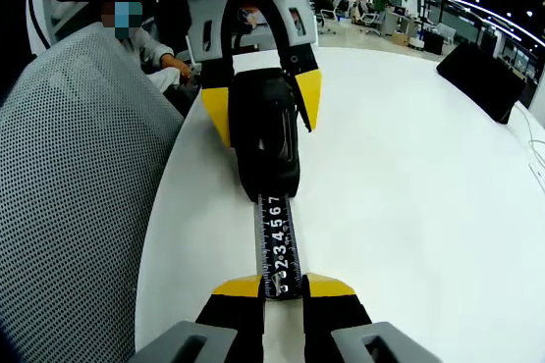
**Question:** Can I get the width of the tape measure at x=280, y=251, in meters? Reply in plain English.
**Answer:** I'd say 0.023 metres.

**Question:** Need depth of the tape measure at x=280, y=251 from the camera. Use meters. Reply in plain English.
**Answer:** It's about 0.127 metres away.

